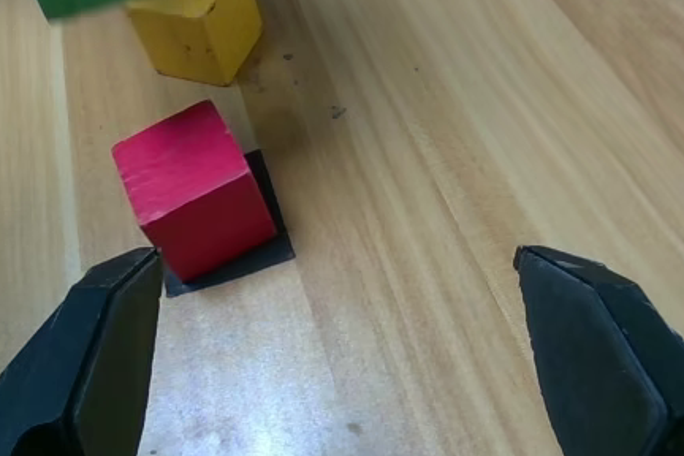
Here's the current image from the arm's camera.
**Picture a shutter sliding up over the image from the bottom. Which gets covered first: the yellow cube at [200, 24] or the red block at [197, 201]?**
The red block.

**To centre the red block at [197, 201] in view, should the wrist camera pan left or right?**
Left.

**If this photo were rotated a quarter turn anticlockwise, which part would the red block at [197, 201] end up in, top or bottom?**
Bottom.

